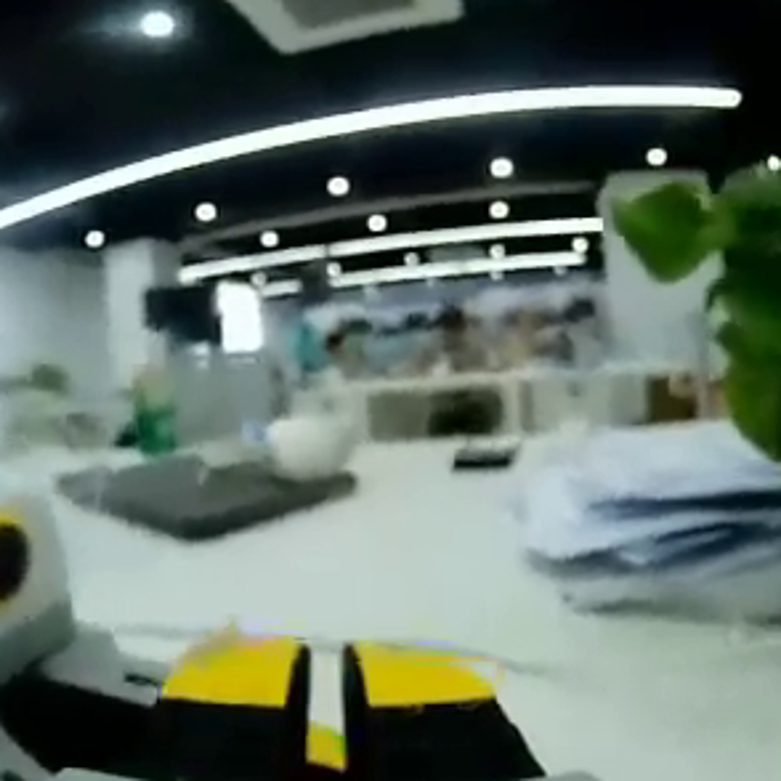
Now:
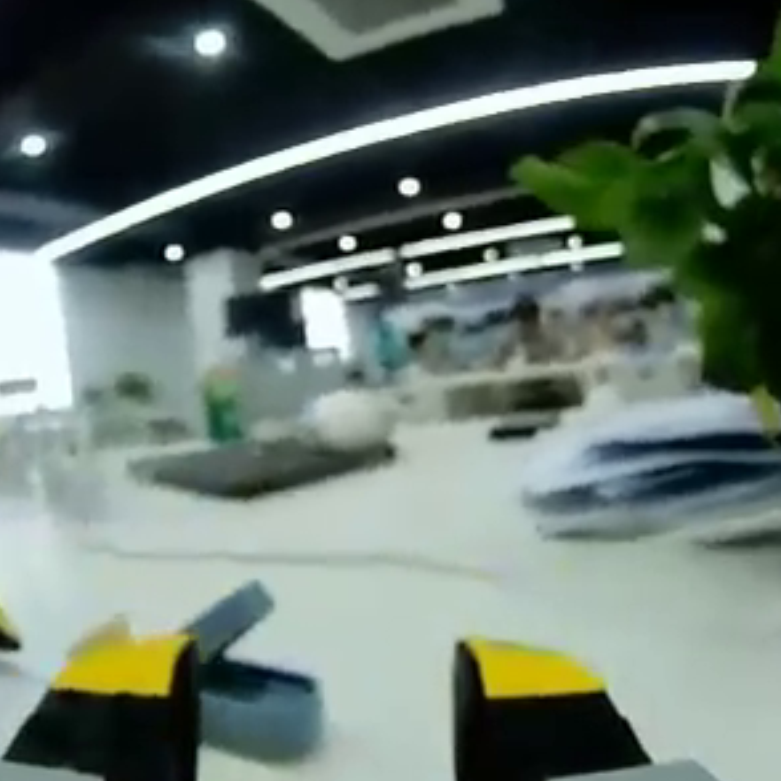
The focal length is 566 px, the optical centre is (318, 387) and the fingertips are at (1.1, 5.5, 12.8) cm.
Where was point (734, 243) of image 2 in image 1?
out of view
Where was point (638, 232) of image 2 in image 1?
[731, 304]
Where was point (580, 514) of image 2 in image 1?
[603, 580]
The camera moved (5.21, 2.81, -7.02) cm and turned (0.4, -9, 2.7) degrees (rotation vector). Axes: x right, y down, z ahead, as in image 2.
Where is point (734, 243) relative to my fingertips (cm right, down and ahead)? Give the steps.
In image 1: out of view, so can't triangulate
Depth ~ 18.2 cm
Right of the camera ~ 17.2 cm
Down from the camera ~ -6.0 cm
From the fingertips = (right, down, depth) - fingertips = (17.2, -6.0, 18.2) - (1.1, 5.5, 12.8) = (16.1, -11.5, 5.4) cm
Is that point where the fingertips would close? no
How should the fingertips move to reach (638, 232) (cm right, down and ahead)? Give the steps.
In image 1: (731, 304)
Lens distortion: too large to triangulate
Depth ~ 23.8 cm
Right of the camera ~ 15.7 cm
Down from the camera ~ -7.6 cm
From the fingertips = (right, down, depth) - fingertips = (15.7, -7.6, 23.8) - (1.1, 5.5, 12.8) = (14.6, -13.1, 11.0) cm
Is that point where the fingertips would close? no
